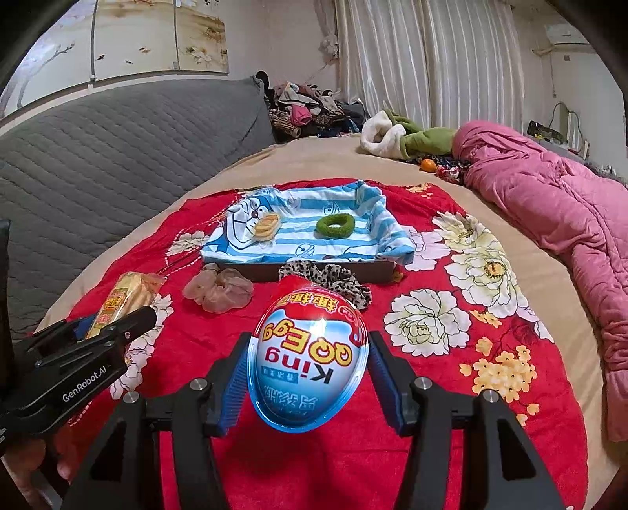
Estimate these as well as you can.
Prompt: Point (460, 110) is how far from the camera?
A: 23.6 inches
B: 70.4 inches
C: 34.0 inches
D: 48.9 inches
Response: B

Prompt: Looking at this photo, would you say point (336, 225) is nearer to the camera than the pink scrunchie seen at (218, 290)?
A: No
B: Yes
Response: A

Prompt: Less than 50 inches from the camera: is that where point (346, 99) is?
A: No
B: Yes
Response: A

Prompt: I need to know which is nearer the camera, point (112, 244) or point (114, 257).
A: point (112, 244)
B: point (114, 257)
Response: B

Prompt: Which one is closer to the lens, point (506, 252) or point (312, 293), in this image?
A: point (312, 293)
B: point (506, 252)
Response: A

